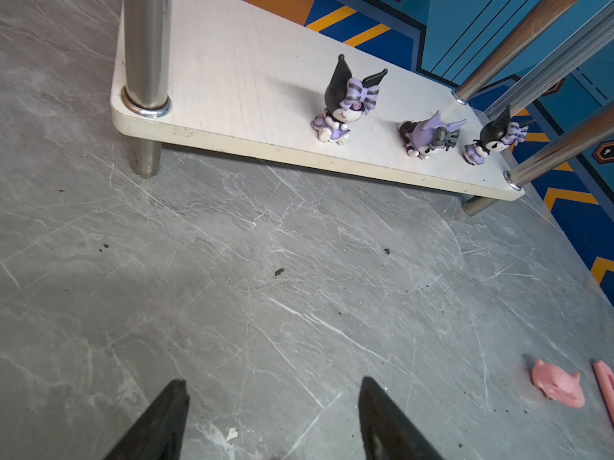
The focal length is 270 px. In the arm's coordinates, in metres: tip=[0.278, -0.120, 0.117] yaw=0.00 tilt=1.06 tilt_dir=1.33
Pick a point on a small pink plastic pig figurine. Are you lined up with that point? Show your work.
Small pink plastic pig figurine: pixel (559, 384)
Where the gripper would land if lowered straight down: (204, 405)
Gap right in the picture ≈ 0.368 m
Gap up in the picture ≈ 0.019 m
Picture right, in the arm's axes = (cos(yaw), sin(yaw)) = (cos(0.00), sin(0.00)) = (1.000, 0.000)
Picture up, in the arm's axes = (-sin(yaw), cos(yaw)) = (0.000, 1.000)
Move = gap right × picture right + gap up × picture up = 0.368 × (1.000, 0.000) + 0.019 × (0.000, 1.000) = (0.368, 0.019) m
New position = tip + move = (0.278, -0.120) + (0.368, 0.019) = (0.646, -0.101) m
Length of the move = √(0.368² + 0.019²) = 0.368 m
Lined up (within 0.02 m)? 0.368 ≥ 0.02, so no
